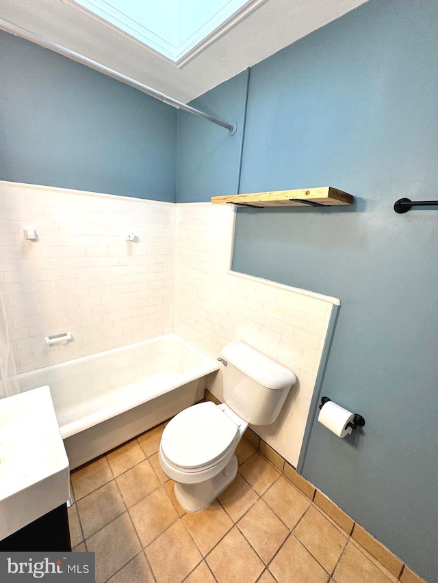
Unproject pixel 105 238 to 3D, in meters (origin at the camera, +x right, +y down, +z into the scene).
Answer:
(-0.89, -0.41, 1.85)

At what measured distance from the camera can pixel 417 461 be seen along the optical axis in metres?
1.02

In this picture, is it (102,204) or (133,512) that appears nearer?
(133,512)

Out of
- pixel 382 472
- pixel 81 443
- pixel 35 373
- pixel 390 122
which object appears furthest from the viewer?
pixel 35 373

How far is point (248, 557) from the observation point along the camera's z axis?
118cm

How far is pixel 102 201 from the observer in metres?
1.78

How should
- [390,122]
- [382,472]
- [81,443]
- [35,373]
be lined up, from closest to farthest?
[390,122]
[382,472]
[81,443]
[35,373]

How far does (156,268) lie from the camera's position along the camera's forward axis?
2197mm

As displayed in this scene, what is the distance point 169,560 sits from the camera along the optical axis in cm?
115

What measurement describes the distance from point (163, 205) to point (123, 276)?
2.35 feet

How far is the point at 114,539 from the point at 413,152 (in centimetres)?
225

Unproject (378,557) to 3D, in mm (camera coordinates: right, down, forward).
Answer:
(804, 1345, 1192)

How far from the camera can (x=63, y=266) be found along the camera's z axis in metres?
1.71

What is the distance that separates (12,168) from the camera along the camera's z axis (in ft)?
4.68

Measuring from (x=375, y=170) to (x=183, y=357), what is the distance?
200 centimetres

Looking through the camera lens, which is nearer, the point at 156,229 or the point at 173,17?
the point at 173,17

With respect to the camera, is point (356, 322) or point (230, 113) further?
point (230, 113)

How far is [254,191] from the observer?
151 centimetres

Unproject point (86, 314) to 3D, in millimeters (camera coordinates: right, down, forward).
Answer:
(-1065, 182, 1897)

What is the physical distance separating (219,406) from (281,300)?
827mm

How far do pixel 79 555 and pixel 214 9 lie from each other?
8.51ft

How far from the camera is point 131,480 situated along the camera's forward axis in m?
1.50

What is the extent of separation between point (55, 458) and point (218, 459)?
75cm
